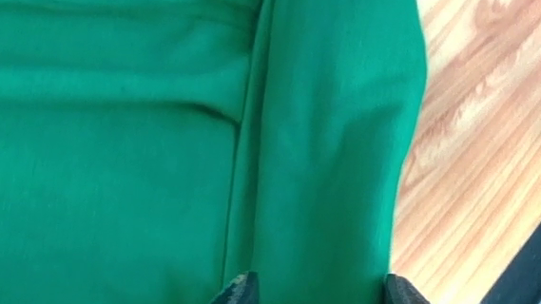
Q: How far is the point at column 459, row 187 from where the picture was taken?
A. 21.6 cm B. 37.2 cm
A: A
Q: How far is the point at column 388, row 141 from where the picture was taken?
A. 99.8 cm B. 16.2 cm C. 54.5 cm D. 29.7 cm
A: B
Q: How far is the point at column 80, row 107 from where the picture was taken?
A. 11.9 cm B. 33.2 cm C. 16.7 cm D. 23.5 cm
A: C
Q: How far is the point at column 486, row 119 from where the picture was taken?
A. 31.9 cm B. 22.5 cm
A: B
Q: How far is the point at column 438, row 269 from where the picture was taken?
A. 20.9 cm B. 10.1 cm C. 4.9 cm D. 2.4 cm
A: A
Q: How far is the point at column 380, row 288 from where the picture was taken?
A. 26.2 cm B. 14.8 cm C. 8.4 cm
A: B
